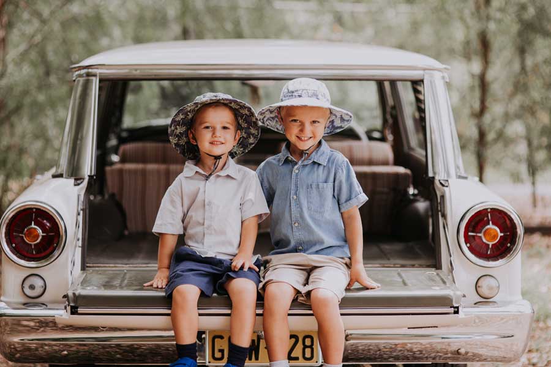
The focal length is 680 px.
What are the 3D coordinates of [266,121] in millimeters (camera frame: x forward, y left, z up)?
(3230, 45, 297)

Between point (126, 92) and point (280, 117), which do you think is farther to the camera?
point (126, 92)

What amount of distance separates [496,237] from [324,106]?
0.94 metres

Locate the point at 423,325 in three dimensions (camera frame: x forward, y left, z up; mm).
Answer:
(2760, -604, -579)

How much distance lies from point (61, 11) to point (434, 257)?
5414 mm

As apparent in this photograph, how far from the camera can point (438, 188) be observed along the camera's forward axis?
3117 millimetres

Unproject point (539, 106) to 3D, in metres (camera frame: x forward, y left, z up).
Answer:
(7.43, -2.90, 0.84)

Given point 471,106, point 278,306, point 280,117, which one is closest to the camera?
point 278,306

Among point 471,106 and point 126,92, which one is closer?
point 126,92

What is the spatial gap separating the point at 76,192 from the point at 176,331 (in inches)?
31.6

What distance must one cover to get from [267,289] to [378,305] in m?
0.45

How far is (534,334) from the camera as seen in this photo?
14.4 ft

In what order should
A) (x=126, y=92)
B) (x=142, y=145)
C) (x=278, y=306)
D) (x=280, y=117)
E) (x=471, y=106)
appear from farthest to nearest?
(x=471, y=106), (x=126, y=92), (x=142, y=145), (x=280, y=117), (x=278, y=306)

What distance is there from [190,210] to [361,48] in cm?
128

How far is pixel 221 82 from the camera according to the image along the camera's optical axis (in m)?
7.75

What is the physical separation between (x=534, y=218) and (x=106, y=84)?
19.3ft

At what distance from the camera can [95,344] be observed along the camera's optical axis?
279cm

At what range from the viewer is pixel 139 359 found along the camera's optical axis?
9.30 ft

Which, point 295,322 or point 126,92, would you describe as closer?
point 295,322

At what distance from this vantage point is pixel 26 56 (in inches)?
281

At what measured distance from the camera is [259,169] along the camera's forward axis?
316cm

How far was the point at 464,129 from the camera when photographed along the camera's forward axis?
8.05 metres

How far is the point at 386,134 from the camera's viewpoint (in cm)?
538
